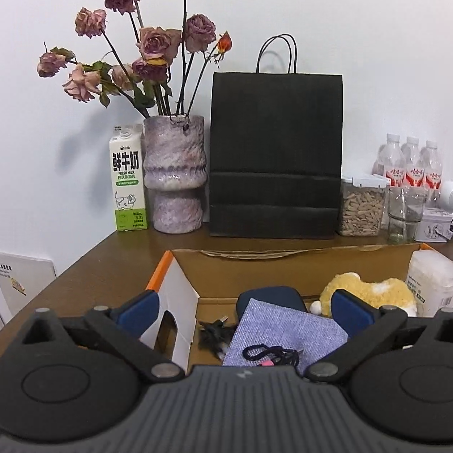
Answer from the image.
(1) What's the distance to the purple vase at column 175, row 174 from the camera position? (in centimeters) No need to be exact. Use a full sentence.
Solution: Seen from the camera, the purple vase at column 175, row 174 lies at a depth of 51 cm.
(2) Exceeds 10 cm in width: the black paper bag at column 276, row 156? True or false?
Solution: true
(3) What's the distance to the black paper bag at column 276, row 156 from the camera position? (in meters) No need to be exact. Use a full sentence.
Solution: The camera is separated from the black paper bag at column 276, row 156 by 0.51 m.
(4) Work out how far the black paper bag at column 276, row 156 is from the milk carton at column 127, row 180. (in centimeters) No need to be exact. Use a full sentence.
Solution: The vector from the black paper bag at column 276, row 156 to the milk carton at column 127, row 180 has a length of 32 cm.
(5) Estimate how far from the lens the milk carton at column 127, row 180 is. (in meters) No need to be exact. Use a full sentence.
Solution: The milk carton at column 127, row 180 is at a depth of 0.55 m.
